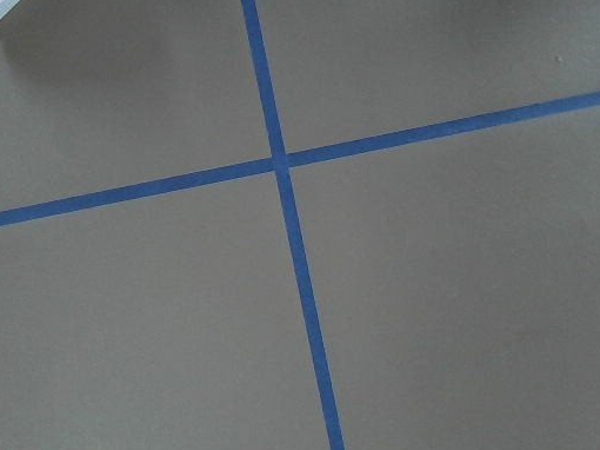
- 3D dist point (320, 96) to point (590, 196): 20 centimetres
- point (226, 166) distance to camera: 39 centimetres
- point (160, 111) depth (from camera): 38 centimetres
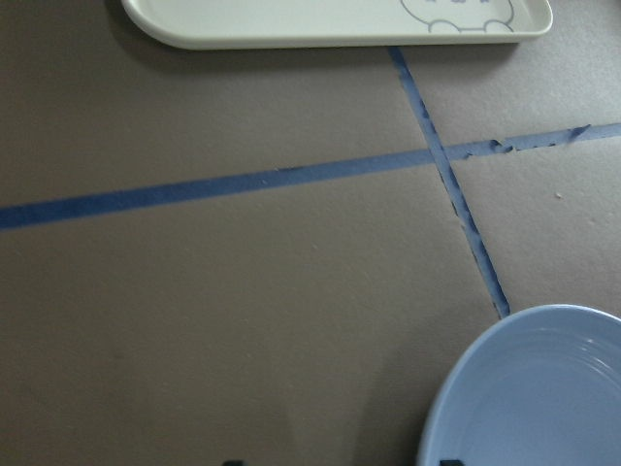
- 3D dist point (28, 414) to point (240, 296): 9 centimetres
- point (598, 435) distance to camera: 24 centimetres
- point (28, 414) depth (from camera): 17 centimetres
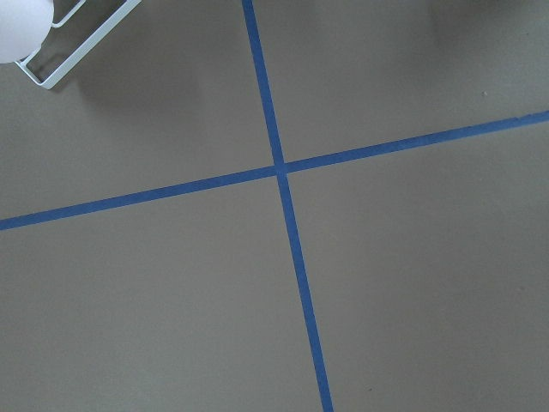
- 3D dist point (495, 278) to point (253, 199): 25 centimetres
- point (253, 199) distance to camera: 39 centimetres
- point (194, 203) depth (from camera): 39 centimetres
